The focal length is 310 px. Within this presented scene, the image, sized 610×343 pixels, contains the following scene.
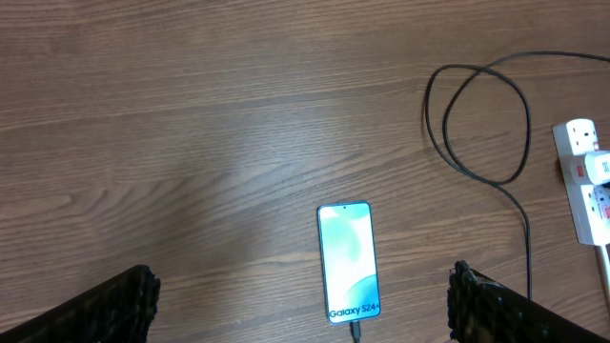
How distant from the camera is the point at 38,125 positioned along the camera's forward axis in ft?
1.197

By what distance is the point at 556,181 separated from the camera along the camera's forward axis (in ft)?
1.694

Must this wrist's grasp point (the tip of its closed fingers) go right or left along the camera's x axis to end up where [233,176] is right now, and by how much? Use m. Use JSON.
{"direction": "left", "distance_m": 0.095}

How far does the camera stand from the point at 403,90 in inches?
18.50

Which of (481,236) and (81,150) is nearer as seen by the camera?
(81,150)

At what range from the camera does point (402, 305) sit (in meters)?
0.441

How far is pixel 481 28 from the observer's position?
51.1cm

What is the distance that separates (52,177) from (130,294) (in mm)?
379

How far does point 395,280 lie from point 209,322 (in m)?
0.257

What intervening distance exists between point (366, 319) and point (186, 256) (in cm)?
25.7

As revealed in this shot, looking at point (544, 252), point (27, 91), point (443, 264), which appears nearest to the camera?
point (27, 91)

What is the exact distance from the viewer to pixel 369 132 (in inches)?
17.80

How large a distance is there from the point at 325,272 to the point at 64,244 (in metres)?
0.318

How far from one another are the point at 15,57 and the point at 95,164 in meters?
0.156

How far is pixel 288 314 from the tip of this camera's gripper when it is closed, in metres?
0.348

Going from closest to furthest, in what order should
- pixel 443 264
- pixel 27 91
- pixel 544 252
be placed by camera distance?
pixel 27 91 → pixel 443 264 → pixel 544 252

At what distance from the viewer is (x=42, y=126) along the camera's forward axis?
0.366 meters

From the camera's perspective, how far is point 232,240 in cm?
40.0

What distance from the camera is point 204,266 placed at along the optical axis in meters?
0.390

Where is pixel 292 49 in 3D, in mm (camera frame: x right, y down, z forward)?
(-20, -174, 439)

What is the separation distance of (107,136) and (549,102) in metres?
0.684

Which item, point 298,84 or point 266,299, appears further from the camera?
point 298,84

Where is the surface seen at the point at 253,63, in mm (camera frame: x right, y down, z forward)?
(-73, -149, 425)

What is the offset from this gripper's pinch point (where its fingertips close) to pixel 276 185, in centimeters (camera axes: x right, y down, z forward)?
(-3.8, -1.6, 32.2)

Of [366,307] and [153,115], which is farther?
[366,307]

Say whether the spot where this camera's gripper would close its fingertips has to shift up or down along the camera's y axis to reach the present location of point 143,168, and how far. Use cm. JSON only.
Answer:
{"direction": "up", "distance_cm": 3.9}

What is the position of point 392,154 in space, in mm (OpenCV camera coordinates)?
(127, -25, 457)
